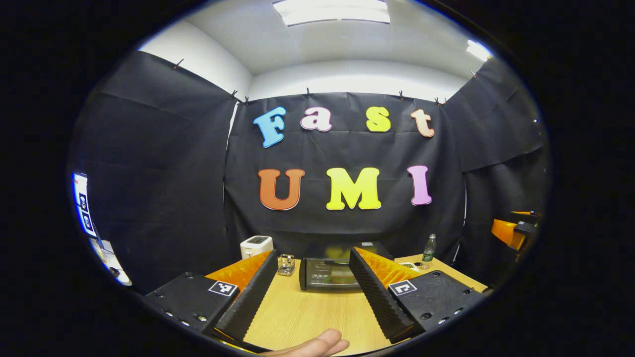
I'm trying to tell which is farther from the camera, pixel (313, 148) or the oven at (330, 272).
That would be pixel (313, 148).
